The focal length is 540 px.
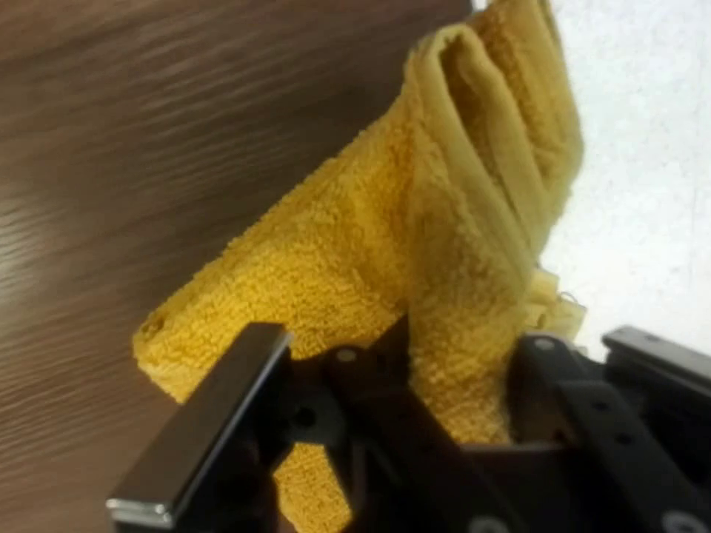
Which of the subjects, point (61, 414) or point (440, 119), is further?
point (61, 414)

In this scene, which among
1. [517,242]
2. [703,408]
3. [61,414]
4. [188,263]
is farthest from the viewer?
[61,414]

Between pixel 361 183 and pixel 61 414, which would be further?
pixel 61 414

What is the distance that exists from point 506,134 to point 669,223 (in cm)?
9.5

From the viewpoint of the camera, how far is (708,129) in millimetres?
171

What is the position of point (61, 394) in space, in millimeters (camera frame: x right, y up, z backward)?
(-118, -52, -220)

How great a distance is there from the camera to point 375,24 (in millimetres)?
158

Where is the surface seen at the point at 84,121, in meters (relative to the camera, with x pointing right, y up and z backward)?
(-0.084, 0.045, -0.171)

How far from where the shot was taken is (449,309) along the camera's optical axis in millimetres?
130

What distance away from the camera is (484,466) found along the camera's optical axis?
0.292ft

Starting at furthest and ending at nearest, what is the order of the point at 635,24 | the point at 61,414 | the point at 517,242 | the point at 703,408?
the point at 61,414 > the point at 635,24 > the point at 517,242 > the point at 703,408

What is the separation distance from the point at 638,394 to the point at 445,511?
0.071m

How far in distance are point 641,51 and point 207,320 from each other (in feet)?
0.494

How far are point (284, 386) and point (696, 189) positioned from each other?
152 millimetres

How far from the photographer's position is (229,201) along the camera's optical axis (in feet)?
0.599

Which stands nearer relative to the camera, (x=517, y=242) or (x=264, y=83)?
(x=517, y=242)

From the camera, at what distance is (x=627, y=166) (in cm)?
17.7

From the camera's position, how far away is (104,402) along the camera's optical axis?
22.2 cm

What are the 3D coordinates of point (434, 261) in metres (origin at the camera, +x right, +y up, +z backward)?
(0.019, 0.001, -0.129)

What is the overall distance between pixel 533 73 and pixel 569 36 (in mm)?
44

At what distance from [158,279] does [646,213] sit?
172 millimetres

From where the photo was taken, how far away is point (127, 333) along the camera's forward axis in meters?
0.207

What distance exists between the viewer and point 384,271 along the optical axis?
14.4cm
